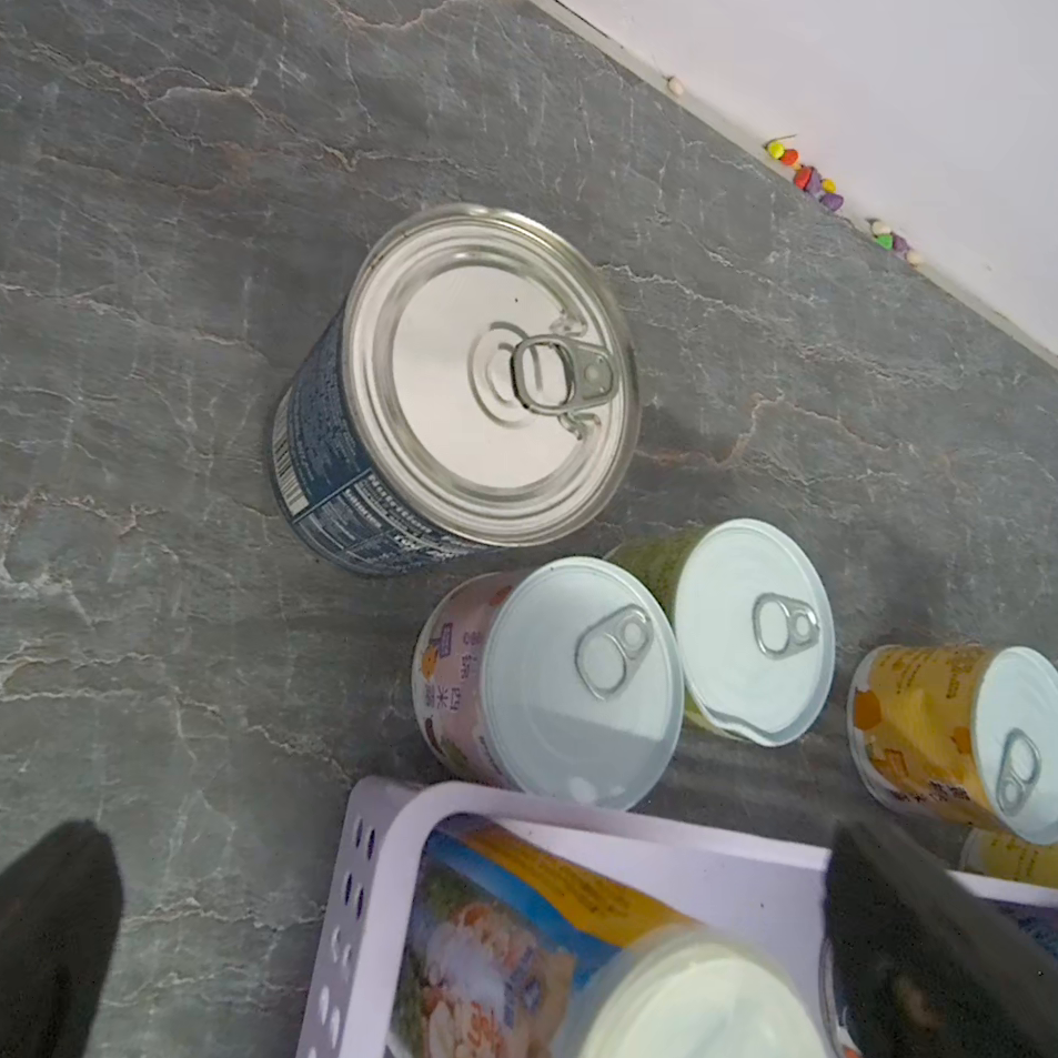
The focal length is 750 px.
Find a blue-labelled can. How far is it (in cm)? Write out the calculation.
Position in the image: (457, 379)
Edges: (328, 327), (611, 498)
Apparent size = √((611 - 328)² + (498 - 327)²) = 331 px
True size ≈ 8.5 cm
Depth = focal length · true size / apparent size = 750 · 8.5 / 331 = 19.3 cm
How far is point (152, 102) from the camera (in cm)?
28.4
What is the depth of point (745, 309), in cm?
39.2
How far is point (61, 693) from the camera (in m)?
0.233
